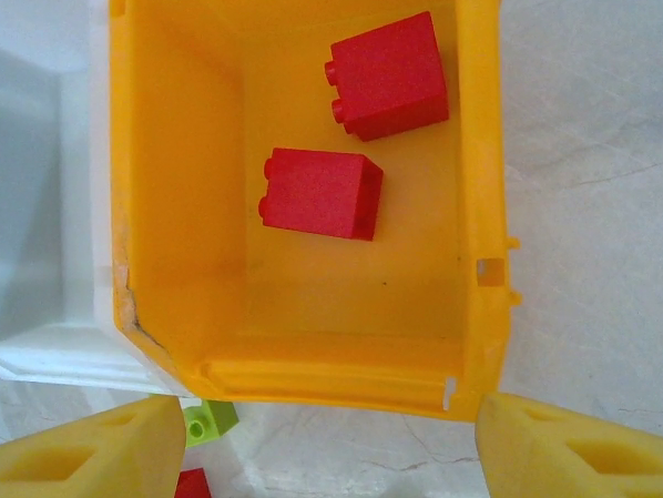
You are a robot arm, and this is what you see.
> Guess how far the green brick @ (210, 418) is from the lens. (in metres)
~0.20 m
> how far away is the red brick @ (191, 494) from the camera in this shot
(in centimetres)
~21 cm
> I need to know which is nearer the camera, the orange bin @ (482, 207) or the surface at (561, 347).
the orange bin @ (482, 207)
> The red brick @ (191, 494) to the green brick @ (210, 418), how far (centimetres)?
~4 cm
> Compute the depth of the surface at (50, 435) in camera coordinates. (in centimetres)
~7 cm
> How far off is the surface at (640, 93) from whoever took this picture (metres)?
~0.17 m
